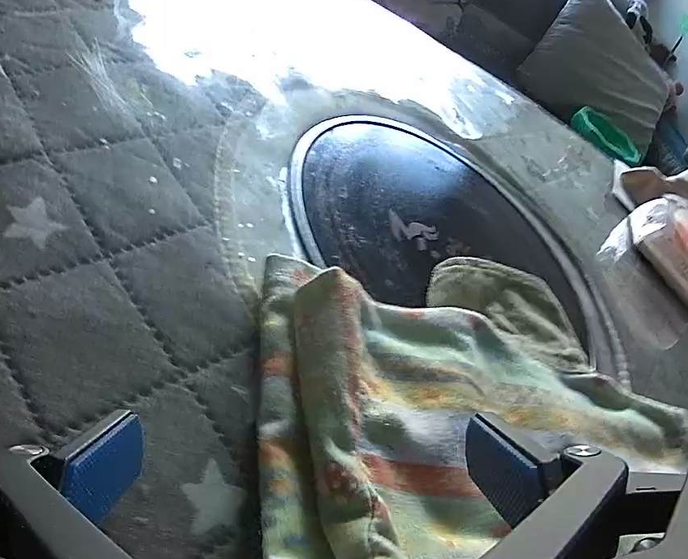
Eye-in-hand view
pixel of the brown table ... Not found
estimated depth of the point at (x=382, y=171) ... 0.378 m
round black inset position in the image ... (x=409, y=207)
